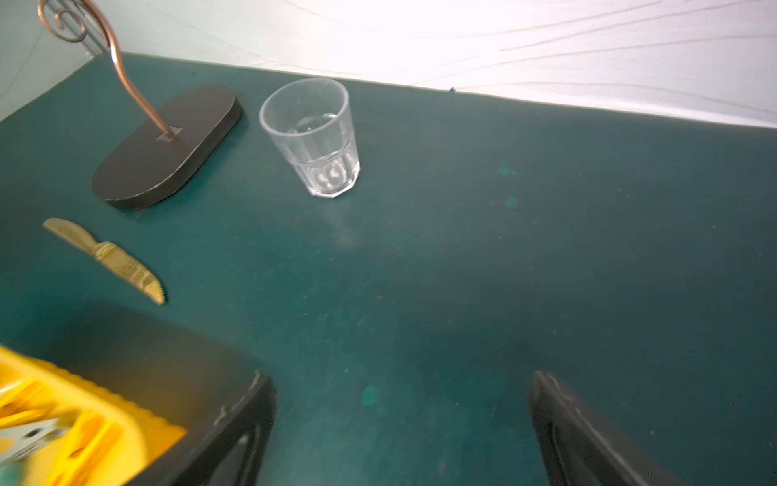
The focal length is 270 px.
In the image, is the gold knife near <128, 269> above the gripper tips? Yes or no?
yes

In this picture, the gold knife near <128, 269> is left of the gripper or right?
left

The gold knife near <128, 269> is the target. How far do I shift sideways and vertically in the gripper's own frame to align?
left 29.1cm and down 7.0cm

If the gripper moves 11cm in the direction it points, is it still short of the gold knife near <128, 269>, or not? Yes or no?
yes

